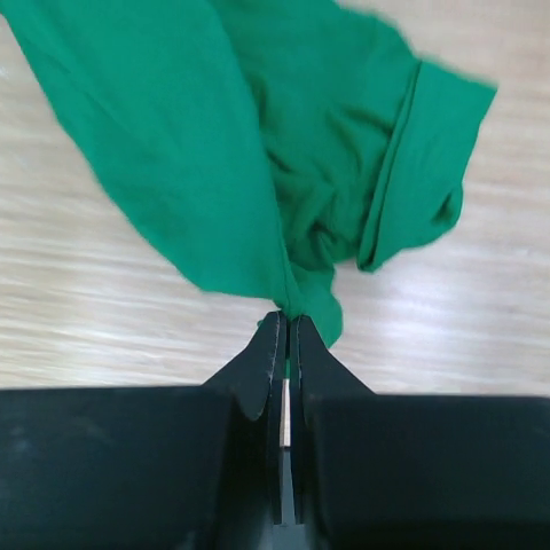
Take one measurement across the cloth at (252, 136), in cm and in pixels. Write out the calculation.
Physical size ≈ 35.6 cm
Opposite edges: (13, 30), (452, 224)
Apparent size = √((452 - 13)² + (224 - 30)²) = 480 px
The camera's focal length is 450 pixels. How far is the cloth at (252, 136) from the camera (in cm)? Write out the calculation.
Distance = focal length × physical size / apparent size = 450 × 35.6 / 480 = 33.4 cm
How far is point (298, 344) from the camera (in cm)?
11.5
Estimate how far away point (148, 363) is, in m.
0.349
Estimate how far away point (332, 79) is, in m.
0.330
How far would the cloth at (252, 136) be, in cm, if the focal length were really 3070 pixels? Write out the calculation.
Distance = focal length × physical size / apparent size = 3070 × 35.6 / 480 = 227.7 cm
